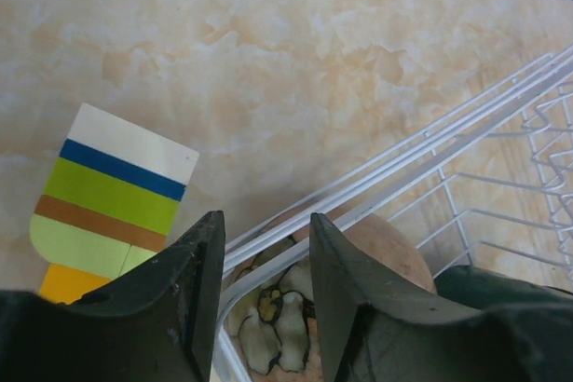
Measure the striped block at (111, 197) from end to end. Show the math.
Real size ≈ 8.1 cm
Edge pixels: (75, 281), (142, 128)
Size in the image = √((142 - 75)² + (281 - 128)²) = 167 px
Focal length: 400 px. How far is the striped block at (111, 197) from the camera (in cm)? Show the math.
Distance from the camera = focal length · real size / size in the image = 400 · 8.1 / 167 = 19.4 cm
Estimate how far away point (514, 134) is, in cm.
36.6
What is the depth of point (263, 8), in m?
0.268
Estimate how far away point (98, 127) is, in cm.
19.8
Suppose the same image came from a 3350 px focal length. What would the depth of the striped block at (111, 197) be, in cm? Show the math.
Distance from the camera = focal length · real size / size in the image = 3350 · 8.1 / 167 = 162.5 cm
